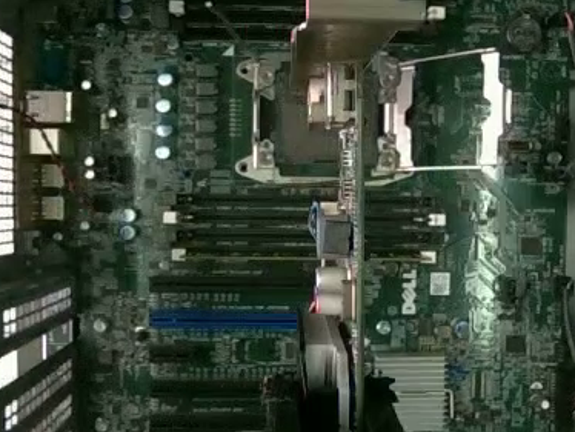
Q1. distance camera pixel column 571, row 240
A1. 36.1 centimetres

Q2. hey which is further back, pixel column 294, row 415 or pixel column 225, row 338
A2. Pixel column 225, row 338

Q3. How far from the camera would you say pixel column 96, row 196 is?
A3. 34.8 centimetres

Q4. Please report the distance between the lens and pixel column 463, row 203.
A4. 35.0 centimetres

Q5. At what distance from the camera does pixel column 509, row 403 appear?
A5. 35.2 centimetres

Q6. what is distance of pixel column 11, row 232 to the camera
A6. 30.8 centimetres

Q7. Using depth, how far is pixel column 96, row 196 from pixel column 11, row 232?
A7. 5.4 centimetres

